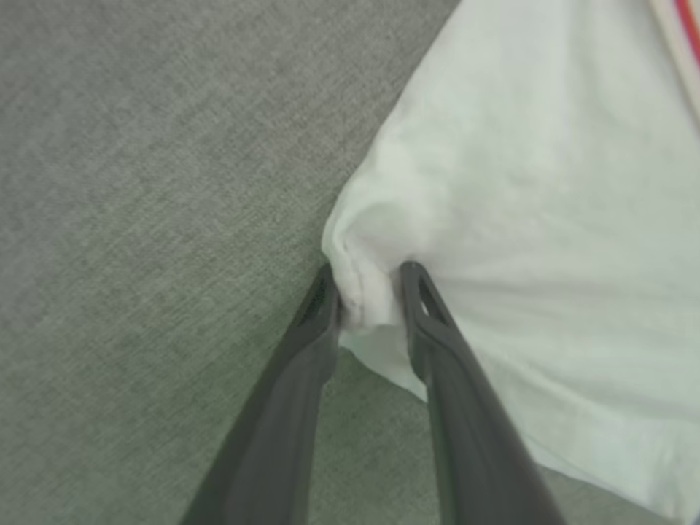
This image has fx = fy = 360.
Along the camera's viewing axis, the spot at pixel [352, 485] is 0.103 m out.
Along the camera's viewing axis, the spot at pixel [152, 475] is 0.104 m out.
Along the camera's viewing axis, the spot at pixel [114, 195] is 0.087 m out.
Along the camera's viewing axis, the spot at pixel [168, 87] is 0.081 m out.
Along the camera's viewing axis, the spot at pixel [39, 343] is 0.096 m out.
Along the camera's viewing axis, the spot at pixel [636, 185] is 0.084 m out.
